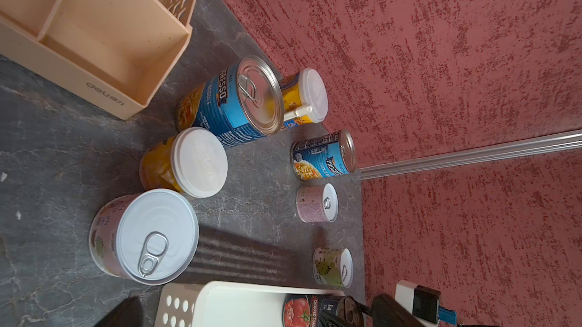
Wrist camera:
offset from gripper axis to the dark tomato can located at <302, 307>: Right: 7.6 centimetres / down: 27.4 centimetres
the dark tomato can located at <302, 307> forward offset from the jaw tips along the gripper's pointing direction: 19.3 centimetres
the blue-labelled can located at <234, 105> depth (from camera): 24.6 centimetres
TCP delta to the beige slotted plastic file holder located at <76, 19>: Left: 16.7 centimetres / up: 10.7 centimetres / forward: 19.4 centimetres
fingertips → the small pink can located at <316, 198>: 40.8 centimetres
the blue-labelled can located at <234, 105> left/right of gripper: Left
Own-frame vertical fingertip shift toward the blue-labelled can located at <234, 105>: Up
